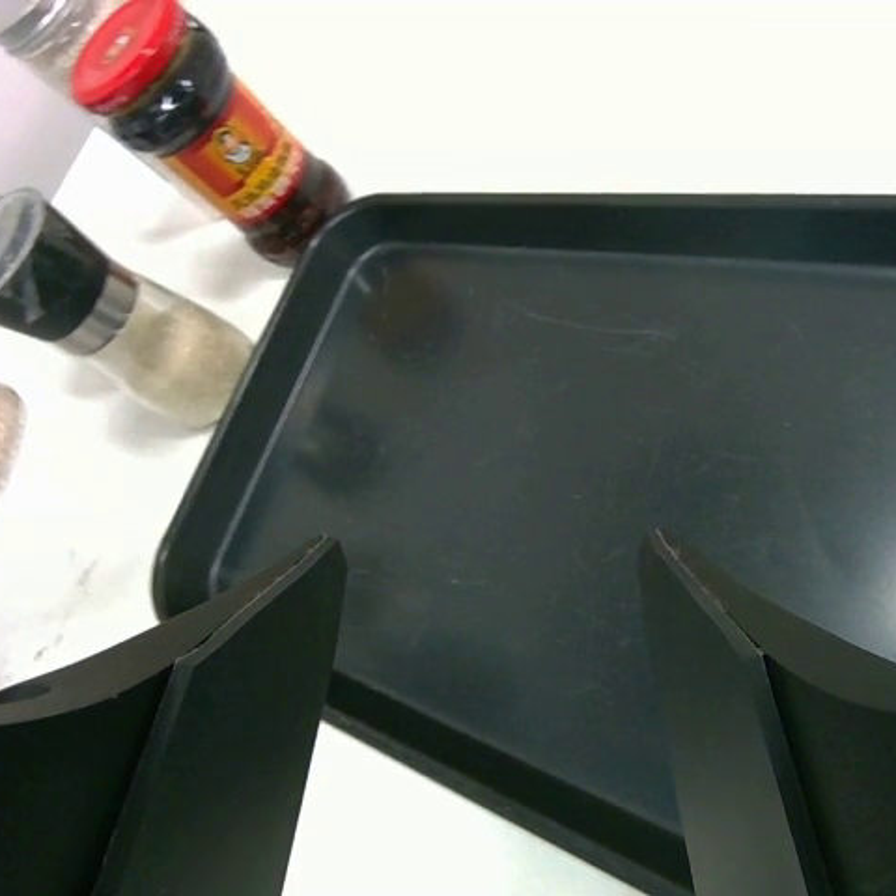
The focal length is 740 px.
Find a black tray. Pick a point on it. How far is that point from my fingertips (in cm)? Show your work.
Where the fingertips would meet: pixel (490, 549), depth: about 14.9 cm
Black tray: pixel (497, 387), depth: about 32.9 cm
Ahead = object depth - fingertip depth = 32.9 - 14.9 = 18.0 cm
Right of the fingertips: about -0.3 cm
Down from the fingertips: about -4.9 cm
Distance = sqrt(ahead^2 + right^2 + down^2) = sqrt(18.0^2 + (-0.3)^2 + (-4.9)^2) = 18.7 cm
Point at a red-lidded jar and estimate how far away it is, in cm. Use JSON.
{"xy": [152, 70], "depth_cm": 31.6}
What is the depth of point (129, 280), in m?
0.352
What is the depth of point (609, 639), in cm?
26.3
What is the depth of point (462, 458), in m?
0.323
